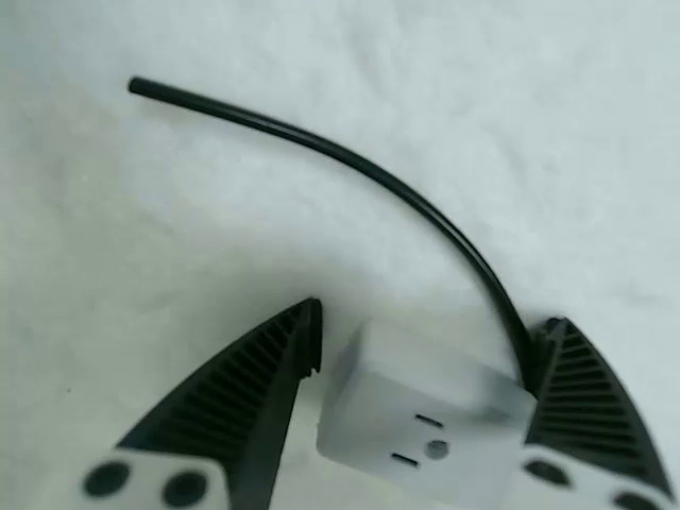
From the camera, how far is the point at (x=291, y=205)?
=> 114 millimeters
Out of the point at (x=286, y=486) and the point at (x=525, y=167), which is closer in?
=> The point at (x=525, y=167)
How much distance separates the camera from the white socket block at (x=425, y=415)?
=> 108 millimeters
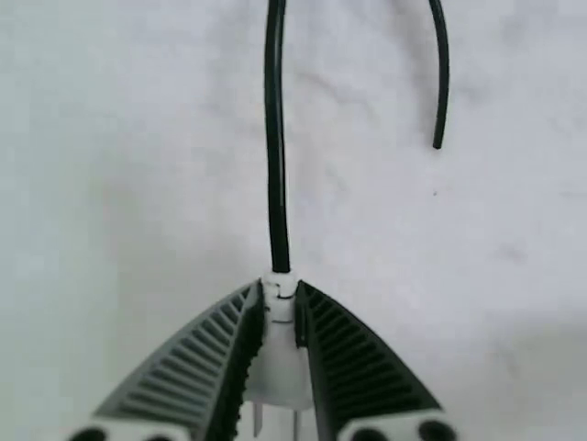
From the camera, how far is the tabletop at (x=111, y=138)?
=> 179 millimeters
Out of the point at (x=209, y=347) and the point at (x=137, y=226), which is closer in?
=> The point at (x=209, y=347)
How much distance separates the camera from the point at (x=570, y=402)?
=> 174 millimeters
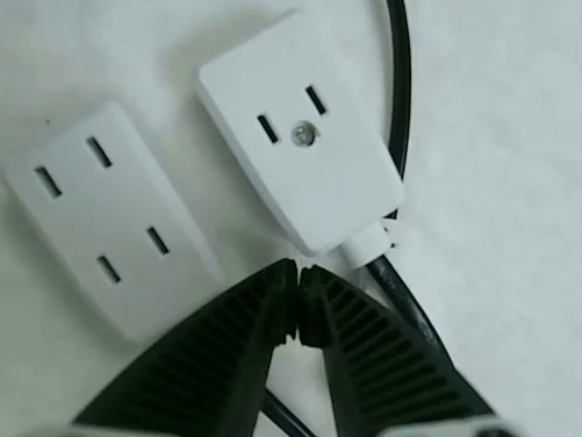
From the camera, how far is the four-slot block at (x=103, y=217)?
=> 132 millimeters
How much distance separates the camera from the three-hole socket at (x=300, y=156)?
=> 131 millimeters
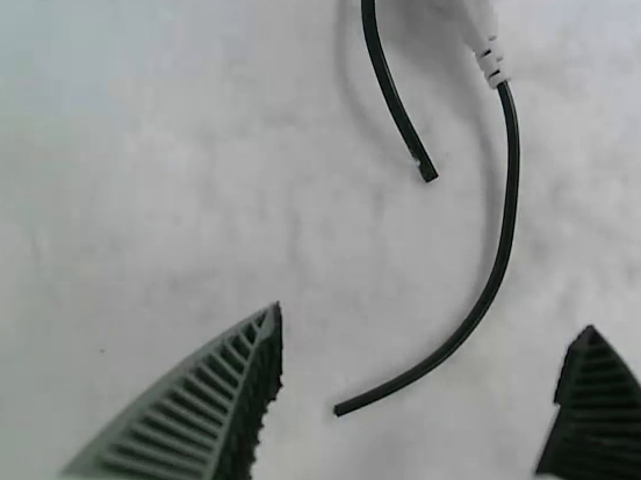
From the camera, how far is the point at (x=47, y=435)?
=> 166 millimeters
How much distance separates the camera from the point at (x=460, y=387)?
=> 161 millimeters
